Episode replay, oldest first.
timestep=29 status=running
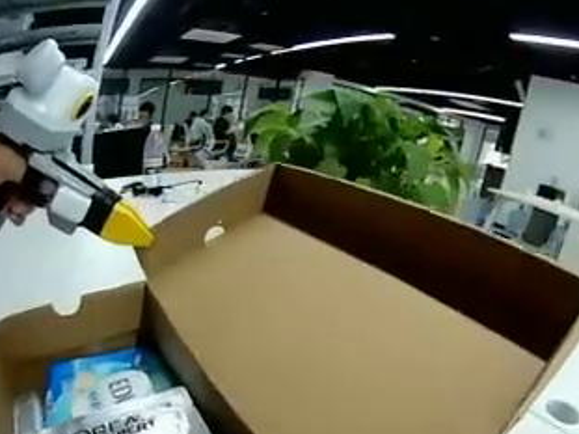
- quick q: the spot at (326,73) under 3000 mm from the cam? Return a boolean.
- False
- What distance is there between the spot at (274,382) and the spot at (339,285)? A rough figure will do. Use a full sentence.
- The direct distance between the spot at (274,382) and the spot at (339,285) works out to 84 mm.
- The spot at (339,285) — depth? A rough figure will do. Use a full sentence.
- The spot at (339,285) is at a depth of 257 mm.
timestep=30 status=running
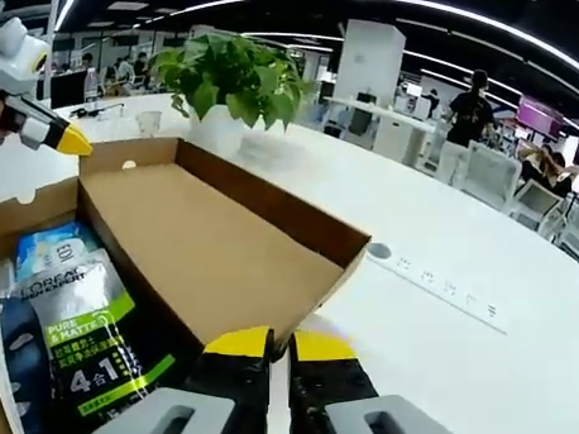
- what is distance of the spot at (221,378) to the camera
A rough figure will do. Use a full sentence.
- The distance from the camera to the spot at (221,378) is 69 mm.
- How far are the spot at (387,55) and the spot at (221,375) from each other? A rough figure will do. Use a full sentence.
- The actual distance between the spot at (387,55) and the spot at (221,375) is close to 5926 mm.
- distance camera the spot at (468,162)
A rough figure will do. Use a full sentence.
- From where the picture was taken, the spot at (468,162) is about 1676 mm away.
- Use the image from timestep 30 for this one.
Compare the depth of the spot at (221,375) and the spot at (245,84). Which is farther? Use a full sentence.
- Of the spot at (221,375) and the spot at (245,84), the more remote from the camera is the spot at (245,84).
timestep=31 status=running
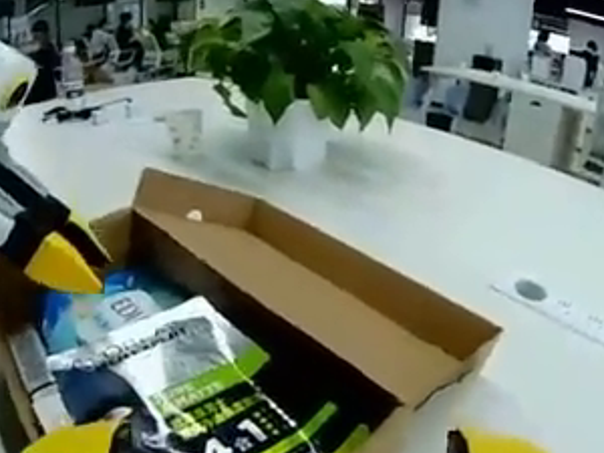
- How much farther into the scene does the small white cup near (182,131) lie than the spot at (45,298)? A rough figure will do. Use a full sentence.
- The difference in camera distance, the small white cup near (182,131) minus the spot at (45,298), is 430 mm.
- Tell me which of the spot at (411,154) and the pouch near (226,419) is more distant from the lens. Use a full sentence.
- In this photo, of the spot at (411,154) and the pouch near (226,419), the more distant one is the spot at (411,154).
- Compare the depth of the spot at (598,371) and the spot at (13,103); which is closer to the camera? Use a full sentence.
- Out of the spot at (598,371) and the spot at (13,103), closest to the camera is the spot at (13,103).
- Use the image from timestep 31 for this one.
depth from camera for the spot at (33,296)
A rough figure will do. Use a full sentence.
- The spot at (33,296) sits 308 mm from the camera.
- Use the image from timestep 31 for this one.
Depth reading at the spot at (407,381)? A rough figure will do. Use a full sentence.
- The distance between the lens and the spot at (407,381) is 223 mm.
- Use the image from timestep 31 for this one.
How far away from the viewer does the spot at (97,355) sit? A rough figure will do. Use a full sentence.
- The camera sees the spot at (97,355) at a depth of 228 mm.
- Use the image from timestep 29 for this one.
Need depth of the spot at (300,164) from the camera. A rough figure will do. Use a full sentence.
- The distance from the camera to the spot at (300,164) is 608 mm.
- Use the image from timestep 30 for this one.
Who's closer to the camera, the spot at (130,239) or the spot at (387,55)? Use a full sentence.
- For the spot at (130,239) versus the spot at (387,55), closer to the camera is the spot at (130,239).
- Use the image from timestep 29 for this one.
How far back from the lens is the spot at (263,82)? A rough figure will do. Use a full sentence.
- The camera is separated from the spot at (263,82) by 6665 mm.
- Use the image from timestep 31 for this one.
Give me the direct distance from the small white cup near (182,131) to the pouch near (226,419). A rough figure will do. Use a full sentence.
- The distance of the small white cup near (182,131) from the pouch near (226,419) is about 632 mm.
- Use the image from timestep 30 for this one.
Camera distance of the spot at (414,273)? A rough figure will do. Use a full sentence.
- The depth of the spot at (414,273) is 359 mm.
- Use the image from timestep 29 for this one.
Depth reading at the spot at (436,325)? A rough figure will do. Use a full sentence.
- In camera coordinates, the spot at (436,325) has a depth of 203 mm.
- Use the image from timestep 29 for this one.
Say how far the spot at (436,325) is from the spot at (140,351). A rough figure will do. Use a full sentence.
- The direct distance between the spot at (436,325) and the spot at (140,351) works out to 253 mm.
